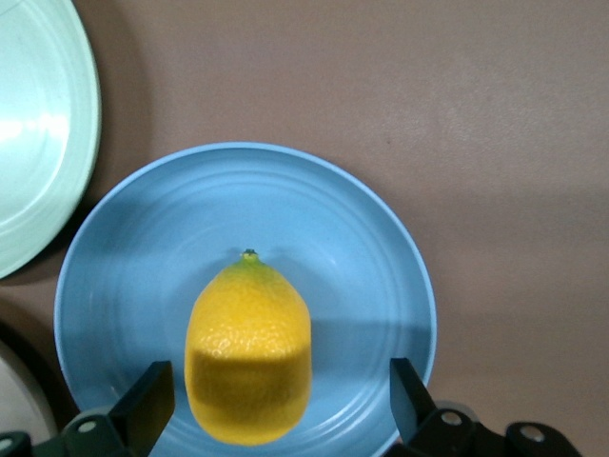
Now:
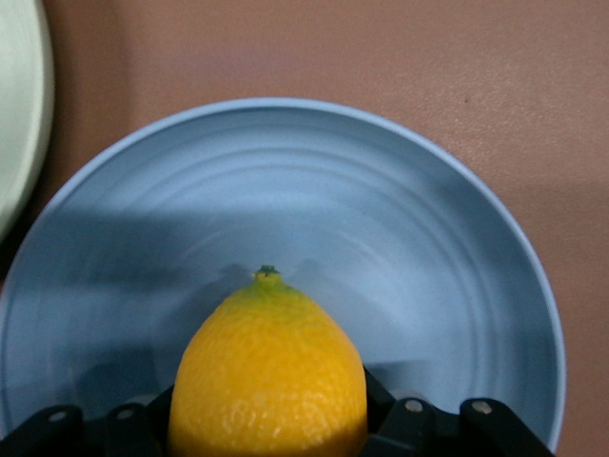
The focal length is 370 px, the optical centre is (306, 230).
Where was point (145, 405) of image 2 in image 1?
on the gripper
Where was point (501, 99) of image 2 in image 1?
[413, 142]
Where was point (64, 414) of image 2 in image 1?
on the gripper
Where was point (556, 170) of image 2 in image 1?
[449, 193]
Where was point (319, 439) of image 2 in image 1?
[268, 353]
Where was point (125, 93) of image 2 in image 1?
[148, 125]
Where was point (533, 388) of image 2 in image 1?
[420, 340]
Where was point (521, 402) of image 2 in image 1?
[413, 350]
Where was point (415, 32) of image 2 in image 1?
[355, 93]
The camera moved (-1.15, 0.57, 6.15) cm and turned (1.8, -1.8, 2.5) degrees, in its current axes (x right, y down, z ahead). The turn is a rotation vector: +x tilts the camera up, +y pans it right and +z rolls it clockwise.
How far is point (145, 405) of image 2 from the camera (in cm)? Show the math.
Match in image 1: it moves with the camera, so can't triangulate
Depth by eye ≈ 11.3 cm
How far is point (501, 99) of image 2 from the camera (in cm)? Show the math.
Match in image 1: (413, 142)
Lens distortion: small
With the camera's turn undone = (413, 142) rotated by (-1.8, 1.8, -2.5) degrees = (421, 149)
Parallax in x = 421 - 501 = -80 px
Pixels from centre = 421 - 306 = 115 px
Depth = (focal length · move right - pixels from centre · move ahead) / parallax = (370 · (-1.15) - 115 · 6.15) / (-80) = (-425.5 - 707.25) / (-80) = -1132.75 / (-80) = 14.2 cm
